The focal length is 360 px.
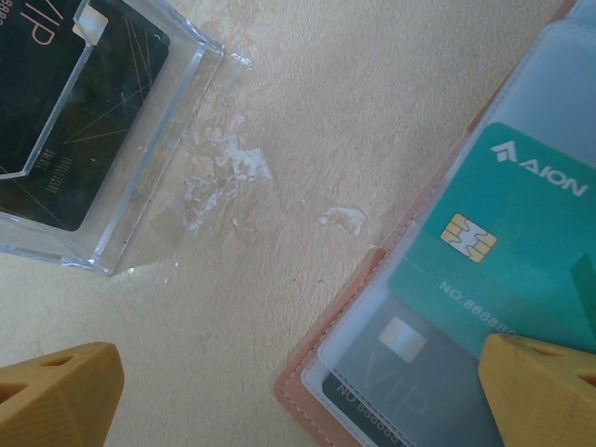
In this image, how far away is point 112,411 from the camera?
9.1 centimetres

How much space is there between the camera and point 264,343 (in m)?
0.123

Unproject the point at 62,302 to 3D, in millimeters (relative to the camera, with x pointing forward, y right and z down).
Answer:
(156, -100, 35)

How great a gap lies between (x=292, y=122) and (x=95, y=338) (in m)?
0.118

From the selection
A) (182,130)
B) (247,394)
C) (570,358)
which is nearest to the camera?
(570,358)

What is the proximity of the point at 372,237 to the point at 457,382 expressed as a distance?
4.7 cm

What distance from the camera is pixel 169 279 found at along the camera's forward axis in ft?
0.459

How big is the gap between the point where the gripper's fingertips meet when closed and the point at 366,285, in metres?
0.031

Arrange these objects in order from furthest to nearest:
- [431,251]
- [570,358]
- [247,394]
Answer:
[247,394], [431,251], [570,358]

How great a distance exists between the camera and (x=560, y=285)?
0.266 feet

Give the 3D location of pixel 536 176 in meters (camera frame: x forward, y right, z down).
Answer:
(0.084, 0.057, -0.011)

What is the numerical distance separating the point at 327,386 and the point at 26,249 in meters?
0.150

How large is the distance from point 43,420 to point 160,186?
0.315 ft

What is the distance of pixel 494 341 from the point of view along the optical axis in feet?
0.286

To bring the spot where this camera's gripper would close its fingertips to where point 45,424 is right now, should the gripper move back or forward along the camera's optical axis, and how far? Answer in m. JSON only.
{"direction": "back", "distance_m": 0.026}

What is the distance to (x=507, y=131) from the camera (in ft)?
0.290

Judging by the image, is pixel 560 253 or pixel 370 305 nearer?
pixel 560 253

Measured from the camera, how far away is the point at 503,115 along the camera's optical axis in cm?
9.0

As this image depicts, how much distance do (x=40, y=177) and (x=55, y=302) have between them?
58 mm

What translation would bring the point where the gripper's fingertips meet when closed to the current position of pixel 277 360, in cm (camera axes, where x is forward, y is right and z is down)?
(2.7, -0.6, 1.2)

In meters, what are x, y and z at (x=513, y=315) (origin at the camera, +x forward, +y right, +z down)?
(0.087, 0.053, 0.023)

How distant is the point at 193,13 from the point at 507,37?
0.125 metres

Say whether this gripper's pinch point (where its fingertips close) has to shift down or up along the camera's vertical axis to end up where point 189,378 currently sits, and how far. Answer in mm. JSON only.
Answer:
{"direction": "down", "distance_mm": 23}

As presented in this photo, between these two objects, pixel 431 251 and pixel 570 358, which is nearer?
pixel 570 358

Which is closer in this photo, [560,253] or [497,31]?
[560,253]

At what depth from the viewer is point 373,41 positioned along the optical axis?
0.128m

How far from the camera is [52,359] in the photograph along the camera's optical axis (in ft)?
0.267
